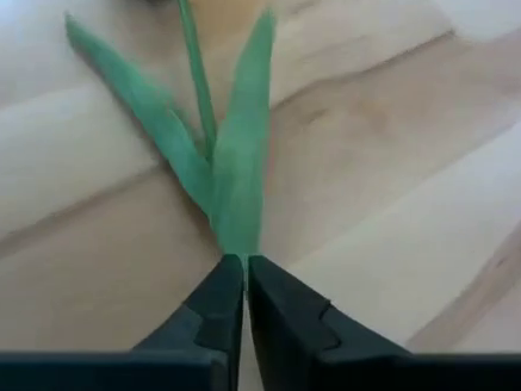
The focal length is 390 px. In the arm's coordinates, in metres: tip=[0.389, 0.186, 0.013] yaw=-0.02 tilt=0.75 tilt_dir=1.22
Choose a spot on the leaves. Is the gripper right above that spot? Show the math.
Leaves: at (231, 141)
Where the gripper would land: (229, 279)
Gap right in the picture ≈ 0.000 m
Gap up in the picture ≈ 0.048 m
Picture right, in the arm's axes = (cos(yaw), sin(yaw)) = (cos(-0.02), sin(-0.02)) = (1.000, -0.020)
Picture up, in the arm's axes = (-sin(yaw), cos(yaw)) = (0.020, 1.000)
Move = gap right × picture right + gap up × picture up = 0.000 × (1.000, -0.020) + 0.048 × (0.020, 1.000) = (0.001, 0.048) m
Goal = tip + move = (0.389, 0.186) + (0.001, 0.048) = (0.390, 0.234) m
Distance to move = √(0.001² + 0.048²) = 0.048 m
Lined up (within 0.02 m)? 0.048 ≥ 0.02, so no
